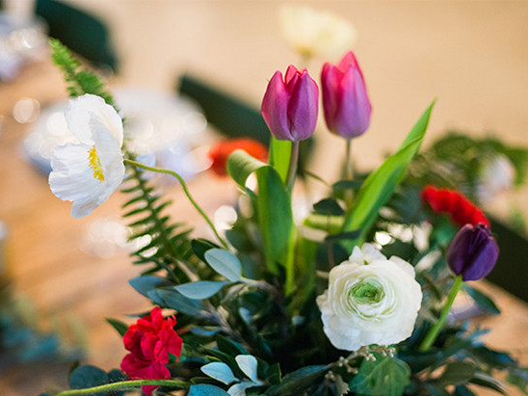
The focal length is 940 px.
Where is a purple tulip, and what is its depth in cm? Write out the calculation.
Pixel: (345, 98)
Edges: (341, 59), (351, 138)
Size in the image = √((351 − 341)² + (138 − 59)²) = 80 px
Real size ≈ 5.5 cm
Depth = focal length × real size ÷ size in the image = 940 × 5.5 ÷ 80 = 64.6 cm
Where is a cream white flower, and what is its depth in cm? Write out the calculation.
Pixel: (89, 156)
Edges: (78, 217), (98, 96)
Size in the image = √((98 − 78)² + (217 − 96)²) = 123 px
Real size ≈ 7.6 cm
Depth = focal length × real size ÷ size in the image = 940 × 7.6 ÷ 123 = 58.1 cm
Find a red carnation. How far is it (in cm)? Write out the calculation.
Pixel: (150, 348)
Edges: (142, 390), (161, 309)
Size in the image = √((161 − 142)² + (390 − 309)²) = 83 px
Real size ≈ 5.3 cm
Depth = focal length × real size ÷ size in the image = 940 × 5.3 ÷ 83 = 60.0 cm
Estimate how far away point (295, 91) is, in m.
0.60
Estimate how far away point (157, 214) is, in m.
0.68
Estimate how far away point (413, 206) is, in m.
0.81
